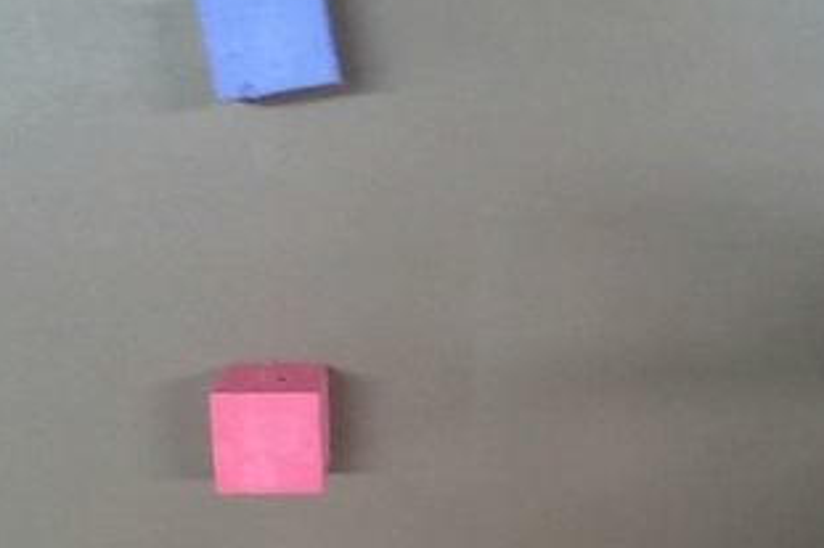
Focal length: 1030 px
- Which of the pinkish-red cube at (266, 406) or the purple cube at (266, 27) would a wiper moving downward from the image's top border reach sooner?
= the purple cube
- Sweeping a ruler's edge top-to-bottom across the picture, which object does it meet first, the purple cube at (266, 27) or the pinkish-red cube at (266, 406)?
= the purple cube
